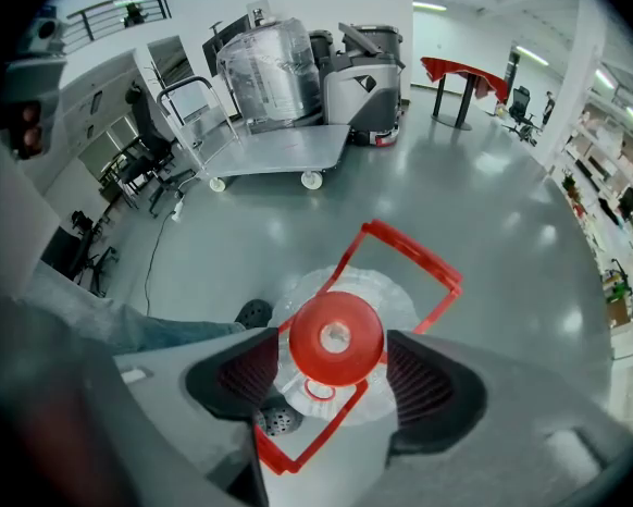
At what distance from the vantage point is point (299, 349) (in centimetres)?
8.2

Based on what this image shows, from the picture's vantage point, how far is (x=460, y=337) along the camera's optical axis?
17.79 inches

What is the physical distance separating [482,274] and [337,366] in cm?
86.3

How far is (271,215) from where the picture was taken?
3.061 feet

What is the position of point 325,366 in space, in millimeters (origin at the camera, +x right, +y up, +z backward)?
(4, -58, -76)

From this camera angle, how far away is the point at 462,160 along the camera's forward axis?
3.062 feet

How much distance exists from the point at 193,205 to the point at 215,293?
0.940 meters

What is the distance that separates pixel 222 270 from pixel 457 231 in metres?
1.223

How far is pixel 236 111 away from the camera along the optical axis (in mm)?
2602

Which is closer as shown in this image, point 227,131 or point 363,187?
point 363,187

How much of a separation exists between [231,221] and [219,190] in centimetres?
41.7

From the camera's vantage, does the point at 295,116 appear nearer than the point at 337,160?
No

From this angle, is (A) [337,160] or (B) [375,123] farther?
(B) [375,123]

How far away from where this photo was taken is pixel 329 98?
3.074ft

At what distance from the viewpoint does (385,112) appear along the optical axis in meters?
0.889

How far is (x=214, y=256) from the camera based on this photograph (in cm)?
86.8

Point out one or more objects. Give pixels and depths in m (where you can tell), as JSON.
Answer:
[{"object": "grey floor machine", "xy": [363, 76]}, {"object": "red cap", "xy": [336, 337]}, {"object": "flat grey cart", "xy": [275, 148], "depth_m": 0.999}, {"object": "red carry handle", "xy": [410, 255]}]

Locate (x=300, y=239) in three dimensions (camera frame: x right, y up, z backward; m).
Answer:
(-0.078, 0.066, -0.805)
